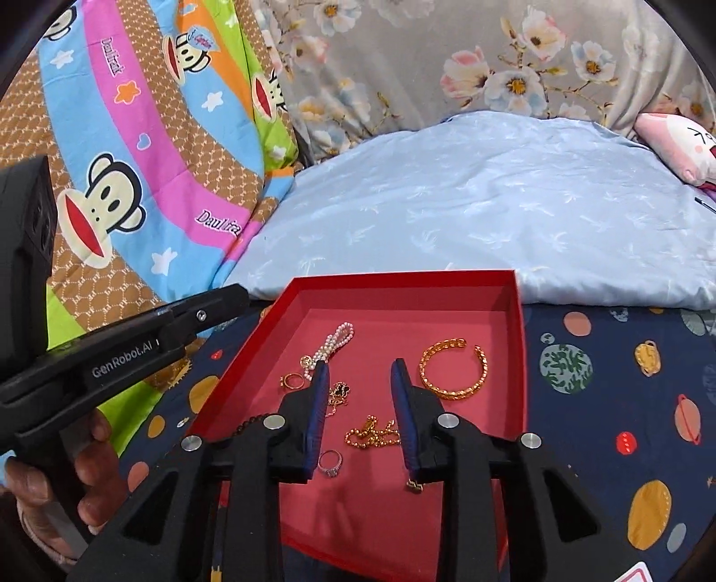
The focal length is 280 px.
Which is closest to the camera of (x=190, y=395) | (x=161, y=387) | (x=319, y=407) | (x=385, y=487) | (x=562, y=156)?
(x=319, y=407)

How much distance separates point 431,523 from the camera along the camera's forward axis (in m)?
0.132

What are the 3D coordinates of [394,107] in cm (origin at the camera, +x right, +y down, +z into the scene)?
(12.1, -68.8, 80.2)

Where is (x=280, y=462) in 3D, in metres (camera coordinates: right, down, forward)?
(-0.022, 0.044, 0.065)

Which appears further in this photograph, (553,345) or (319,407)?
(553,345)

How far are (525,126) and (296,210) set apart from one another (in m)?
0.733

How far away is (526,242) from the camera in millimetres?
263

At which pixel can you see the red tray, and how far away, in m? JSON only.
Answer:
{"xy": [519, 340], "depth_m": 0.172}

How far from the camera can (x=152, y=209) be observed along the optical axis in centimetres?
41.0

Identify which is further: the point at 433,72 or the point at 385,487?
the point at 433,72

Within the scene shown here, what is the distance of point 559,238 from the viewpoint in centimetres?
25.2

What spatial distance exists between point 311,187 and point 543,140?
2.150ft

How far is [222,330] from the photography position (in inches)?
14.96

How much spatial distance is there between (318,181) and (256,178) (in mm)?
178

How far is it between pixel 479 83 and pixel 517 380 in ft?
3.074

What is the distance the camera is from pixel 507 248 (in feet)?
0.872

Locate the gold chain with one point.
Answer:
(372, 435)

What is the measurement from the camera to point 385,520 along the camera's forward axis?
14.2cm

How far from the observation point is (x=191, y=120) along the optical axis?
492mm
